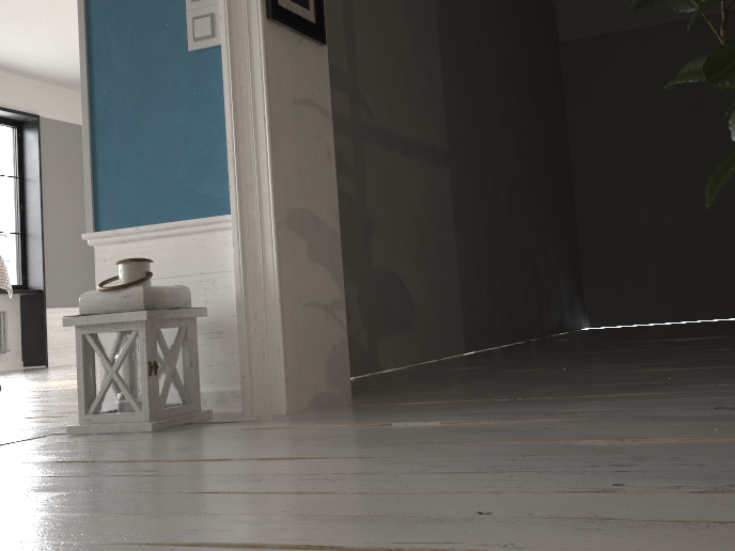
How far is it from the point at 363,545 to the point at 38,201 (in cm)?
952

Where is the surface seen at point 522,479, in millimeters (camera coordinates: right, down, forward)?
(232, 304, 1428)

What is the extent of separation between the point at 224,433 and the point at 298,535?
49.4 inches

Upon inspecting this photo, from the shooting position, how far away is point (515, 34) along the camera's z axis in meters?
7.13

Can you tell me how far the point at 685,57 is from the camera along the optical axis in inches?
316

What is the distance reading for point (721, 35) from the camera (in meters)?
1.94

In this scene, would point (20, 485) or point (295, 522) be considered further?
point (20, 485)

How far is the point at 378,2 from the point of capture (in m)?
4.75

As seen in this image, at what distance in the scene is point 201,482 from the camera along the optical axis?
1.68 metres

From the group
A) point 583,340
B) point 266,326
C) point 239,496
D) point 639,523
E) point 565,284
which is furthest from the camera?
point 565,284

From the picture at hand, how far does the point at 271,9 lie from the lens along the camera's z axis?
2826 mm

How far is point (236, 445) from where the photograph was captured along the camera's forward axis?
2135 mm

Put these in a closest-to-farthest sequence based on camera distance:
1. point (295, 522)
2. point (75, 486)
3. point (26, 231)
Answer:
1. point (295, 522)
2. point (75, 486)
3. point (26, 231)

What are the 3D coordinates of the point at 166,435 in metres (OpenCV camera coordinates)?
(-0.51, 0.40, 2.46)

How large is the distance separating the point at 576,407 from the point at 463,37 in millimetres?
4078

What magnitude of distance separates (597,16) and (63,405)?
20.5 ft

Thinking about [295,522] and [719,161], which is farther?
[719,161]

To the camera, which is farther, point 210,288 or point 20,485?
point 210,288

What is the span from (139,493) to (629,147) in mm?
7313

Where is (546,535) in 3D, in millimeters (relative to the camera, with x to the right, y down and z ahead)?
(201, 291, 1077)

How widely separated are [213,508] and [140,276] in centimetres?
142

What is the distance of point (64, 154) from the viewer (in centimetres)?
1034

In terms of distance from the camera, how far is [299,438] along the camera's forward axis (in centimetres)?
217
